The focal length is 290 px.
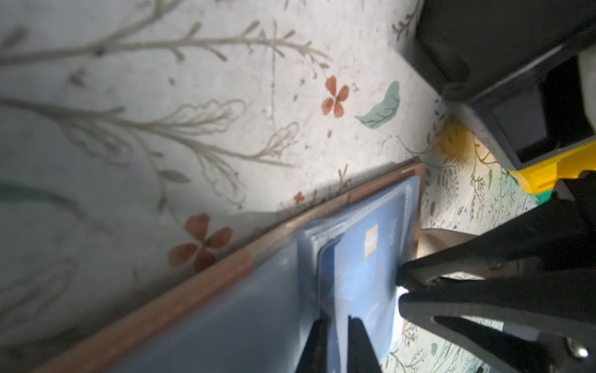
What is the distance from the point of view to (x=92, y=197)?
57 mm

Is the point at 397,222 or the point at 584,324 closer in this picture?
the point at 584,324

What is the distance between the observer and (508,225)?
111 millimetres

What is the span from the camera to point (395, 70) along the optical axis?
10.6 cm

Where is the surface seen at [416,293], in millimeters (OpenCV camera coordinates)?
(49, 41, 115)

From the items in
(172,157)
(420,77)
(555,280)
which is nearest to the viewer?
(172,157)

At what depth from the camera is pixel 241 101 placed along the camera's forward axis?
0.229ft

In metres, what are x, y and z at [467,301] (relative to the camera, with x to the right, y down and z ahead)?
(0.061, 0.039, 0.099)

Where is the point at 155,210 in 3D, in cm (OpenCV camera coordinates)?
(-2.9, 0.4, 6.5)

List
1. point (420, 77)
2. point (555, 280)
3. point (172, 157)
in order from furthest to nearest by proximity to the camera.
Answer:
point (420, 77) → point (555, 280) → point (172, 157)

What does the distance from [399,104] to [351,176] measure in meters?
0.04

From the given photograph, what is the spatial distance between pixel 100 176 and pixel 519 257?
0.14 metres

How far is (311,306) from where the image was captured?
100 mm

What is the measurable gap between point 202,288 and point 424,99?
0.376ft

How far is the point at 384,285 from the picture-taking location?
5.18 inches

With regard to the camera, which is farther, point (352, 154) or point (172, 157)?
point (352, 154)

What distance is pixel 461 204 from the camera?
0.20 metres

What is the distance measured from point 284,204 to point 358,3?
0.06 m

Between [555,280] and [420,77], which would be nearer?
[555,280]

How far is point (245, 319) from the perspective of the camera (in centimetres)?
8.3

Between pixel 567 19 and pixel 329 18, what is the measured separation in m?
0.06

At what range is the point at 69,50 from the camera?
5.0 centimetres

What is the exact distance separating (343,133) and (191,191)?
0.168ft
